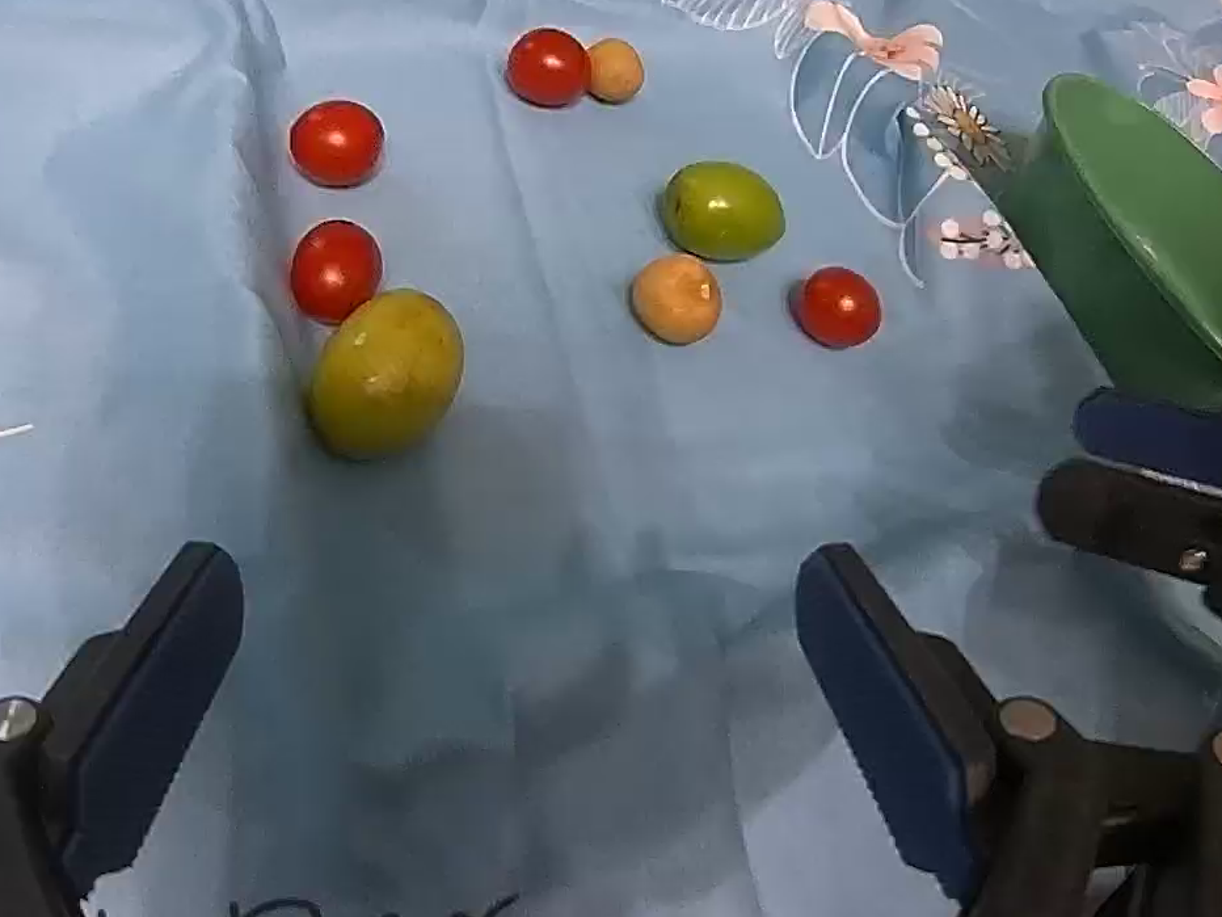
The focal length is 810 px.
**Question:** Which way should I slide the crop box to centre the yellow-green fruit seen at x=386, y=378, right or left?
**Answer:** Left

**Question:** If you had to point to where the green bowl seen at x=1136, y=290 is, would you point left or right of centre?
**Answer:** Right

